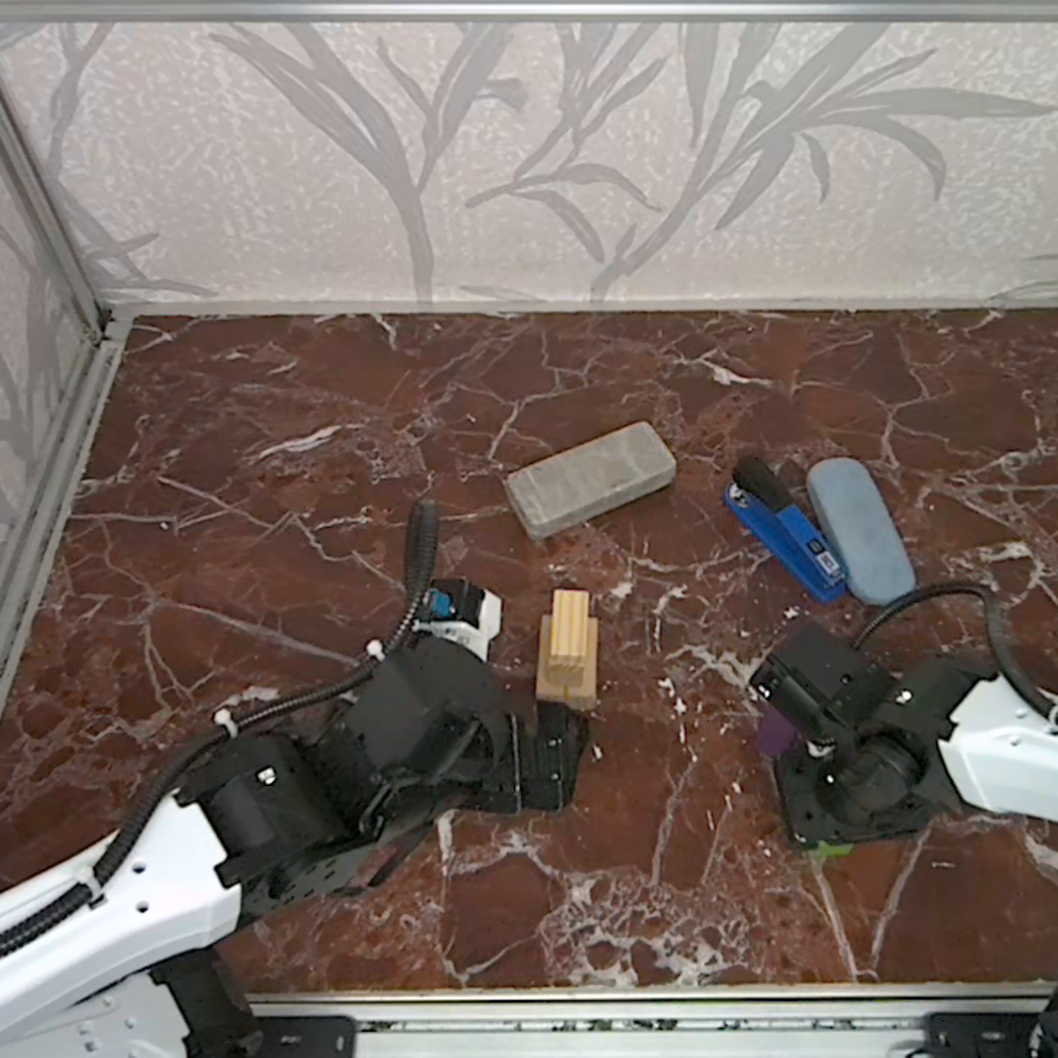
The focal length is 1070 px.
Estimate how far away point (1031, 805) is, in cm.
58.0
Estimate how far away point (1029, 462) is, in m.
1.109
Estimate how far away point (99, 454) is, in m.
1.106
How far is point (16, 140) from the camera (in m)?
1.065
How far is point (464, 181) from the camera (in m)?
1.151
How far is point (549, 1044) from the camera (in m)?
0.774
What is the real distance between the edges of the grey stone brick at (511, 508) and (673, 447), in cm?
17.4
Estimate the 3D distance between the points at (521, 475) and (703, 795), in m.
0.342
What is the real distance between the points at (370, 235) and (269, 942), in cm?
71.7
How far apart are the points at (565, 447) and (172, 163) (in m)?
0.511
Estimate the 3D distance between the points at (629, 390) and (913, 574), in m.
0.350
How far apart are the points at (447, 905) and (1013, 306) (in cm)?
91.9
